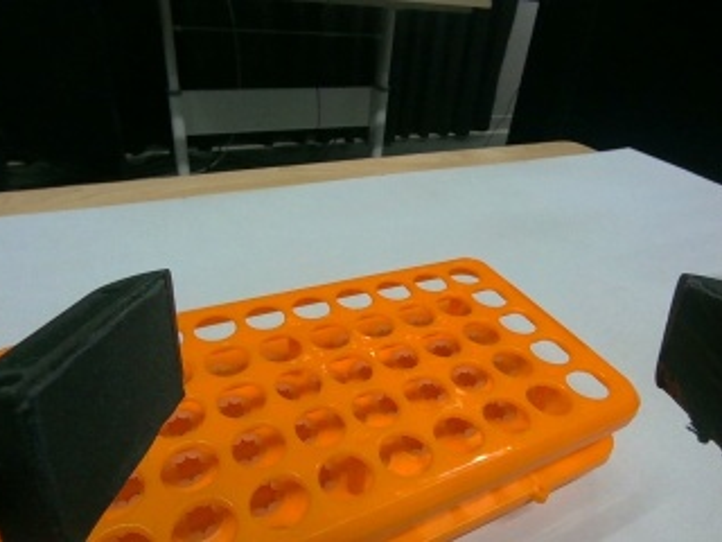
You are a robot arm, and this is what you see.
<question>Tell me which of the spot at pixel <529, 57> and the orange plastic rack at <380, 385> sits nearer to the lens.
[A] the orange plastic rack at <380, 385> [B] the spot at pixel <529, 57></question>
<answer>[A]</answer>
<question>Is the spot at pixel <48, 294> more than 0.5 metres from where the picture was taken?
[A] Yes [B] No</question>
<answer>[B]</answer>
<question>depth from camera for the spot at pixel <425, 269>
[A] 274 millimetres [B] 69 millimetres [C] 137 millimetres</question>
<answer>[A]</answer>
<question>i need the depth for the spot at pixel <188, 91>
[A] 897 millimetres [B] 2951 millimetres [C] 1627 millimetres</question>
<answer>[C]</answer>
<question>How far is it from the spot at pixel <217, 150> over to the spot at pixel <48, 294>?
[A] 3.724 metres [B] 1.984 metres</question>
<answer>[B]</answer>
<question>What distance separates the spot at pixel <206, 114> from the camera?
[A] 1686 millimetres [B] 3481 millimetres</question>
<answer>[A]</answer>
